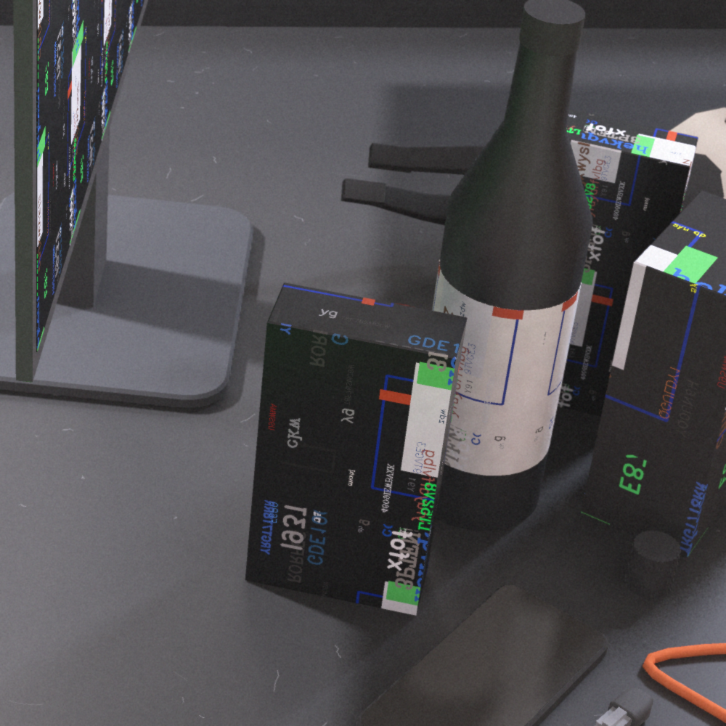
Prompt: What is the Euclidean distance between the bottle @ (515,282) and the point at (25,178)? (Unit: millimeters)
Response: 269

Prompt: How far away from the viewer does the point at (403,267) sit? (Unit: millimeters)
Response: 1306

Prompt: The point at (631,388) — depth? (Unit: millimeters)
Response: 1054

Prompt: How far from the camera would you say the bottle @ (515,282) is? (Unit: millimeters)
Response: 995

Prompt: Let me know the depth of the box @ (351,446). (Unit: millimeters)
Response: 975

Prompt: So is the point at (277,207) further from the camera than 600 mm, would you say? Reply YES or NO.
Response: YES

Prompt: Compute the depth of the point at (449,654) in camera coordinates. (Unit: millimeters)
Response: 998

